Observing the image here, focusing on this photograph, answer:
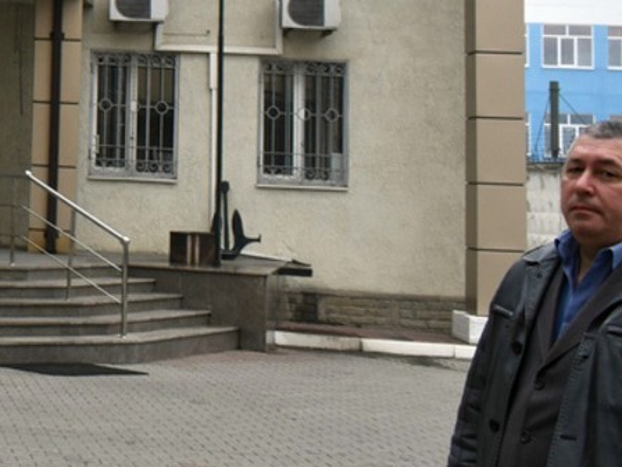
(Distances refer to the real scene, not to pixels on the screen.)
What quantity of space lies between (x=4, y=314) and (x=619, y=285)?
8.35 meters

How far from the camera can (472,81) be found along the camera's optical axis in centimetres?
1311

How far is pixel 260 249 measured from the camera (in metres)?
14.1

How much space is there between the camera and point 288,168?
47.0 feet

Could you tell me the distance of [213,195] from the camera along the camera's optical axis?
46.1 feet

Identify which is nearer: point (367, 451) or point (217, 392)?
point (367, 451)

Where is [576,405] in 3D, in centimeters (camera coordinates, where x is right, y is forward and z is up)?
(64, 268, -41)

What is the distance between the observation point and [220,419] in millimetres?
7864

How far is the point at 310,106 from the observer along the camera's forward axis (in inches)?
564

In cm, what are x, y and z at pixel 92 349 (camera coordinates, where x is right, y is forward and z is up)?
(-200, 1000, -106)

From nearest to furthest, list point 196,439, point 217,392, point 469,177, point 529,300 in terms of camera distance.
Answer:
point 529,300, point 196,439, point 217,392, point 469,177

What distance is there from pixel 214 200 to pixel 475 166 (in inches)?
133

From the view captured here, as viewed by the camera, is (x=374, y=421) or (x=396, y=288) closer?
(x=374, y=421)

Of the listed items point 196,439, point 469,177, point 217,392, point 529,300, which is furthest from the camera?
point 469,177

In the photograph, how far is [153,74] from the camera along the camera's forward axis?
46.6ft

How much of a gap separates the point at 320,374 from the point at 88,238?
473cm

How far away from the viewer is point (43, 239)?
43.2 feet

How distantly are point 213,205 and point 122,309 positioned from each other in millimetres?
4021

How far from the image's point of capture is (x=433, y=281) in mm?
14156

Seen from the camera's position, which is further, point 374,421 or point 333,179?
point 333,179

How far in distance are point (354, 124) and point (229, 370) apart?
4.89 m

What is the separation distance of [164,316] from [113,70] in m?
4.36

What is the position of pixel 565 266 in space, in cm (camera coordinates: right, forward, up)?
(68, 298, -9)
